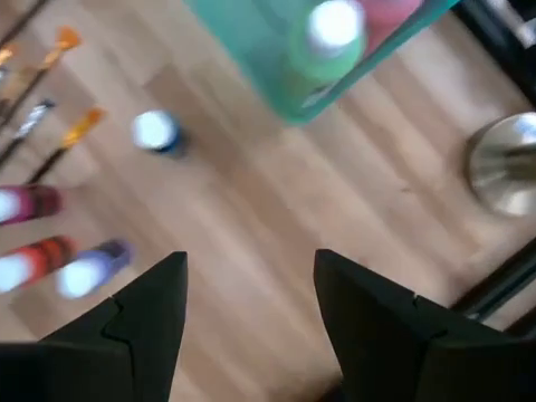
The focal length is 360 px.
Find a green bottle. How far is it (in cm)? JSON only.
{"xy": [328, 37], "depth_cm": 19.7}
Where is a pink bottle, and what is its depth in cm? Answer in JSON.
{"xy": [380, 24], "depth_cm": 22.8}
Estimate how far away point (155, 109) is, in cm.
36.5
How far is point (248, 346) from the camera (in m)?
0.378
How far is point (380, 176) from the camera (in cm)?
36.2
